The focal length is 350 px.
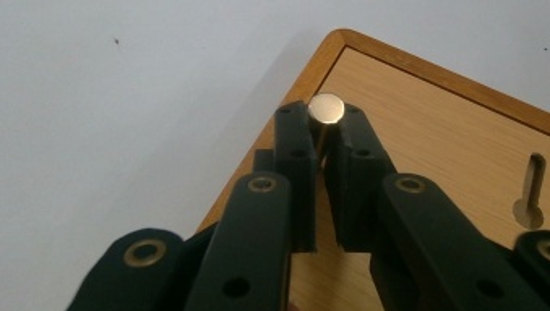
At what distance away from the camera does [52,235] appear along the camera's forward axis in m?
0.11

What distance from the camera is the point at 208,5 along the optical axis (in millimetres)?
149

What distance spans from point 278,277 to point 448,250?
2.7 centimetres

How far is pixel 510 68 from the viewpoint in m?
0.18

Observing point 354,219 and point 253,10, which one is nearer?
point 354,219

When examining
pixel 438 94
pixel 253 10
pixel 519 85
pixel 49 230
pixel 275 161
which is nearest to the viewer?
pixel 275 161

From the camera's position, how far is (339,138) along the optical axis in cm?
8.8

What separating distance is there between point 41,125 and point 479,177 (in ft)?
0.51

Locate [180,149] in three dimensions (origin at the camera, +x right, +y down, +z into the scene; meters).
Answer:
(-0.034, -0.002, 0.129)

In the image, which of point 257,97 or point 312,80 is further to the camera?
point 257,97

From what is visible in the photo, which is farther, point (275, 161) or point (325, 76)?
point (325, 76)

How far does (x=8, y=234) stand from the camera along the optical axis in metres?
0.11

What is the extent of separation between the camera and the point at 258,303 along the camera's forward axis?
0.05 meters

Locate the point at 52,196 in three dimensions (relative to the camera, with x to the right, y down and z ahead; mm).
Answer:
(-70, 13, 115)

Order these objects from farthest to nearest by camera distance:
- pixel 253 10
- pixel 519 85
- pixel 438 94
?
pixel 519 85 > pixel 253 10 > pixel 438 94

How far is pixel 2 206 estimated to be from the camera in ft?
0.36

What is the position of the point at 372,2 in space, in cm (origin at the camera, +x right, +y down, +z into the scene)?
(4.9, -7.8, 17.3)

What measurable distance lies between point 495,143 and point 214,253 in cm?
12.4

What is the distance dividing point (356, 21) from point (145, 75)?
0.10m

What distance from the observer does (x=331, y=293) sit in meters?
0.10

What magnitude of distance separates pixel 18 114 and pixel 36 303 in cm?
6.0

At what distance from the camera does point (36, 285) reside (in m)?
0.11

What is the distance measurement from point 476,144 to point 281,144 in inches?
3.50
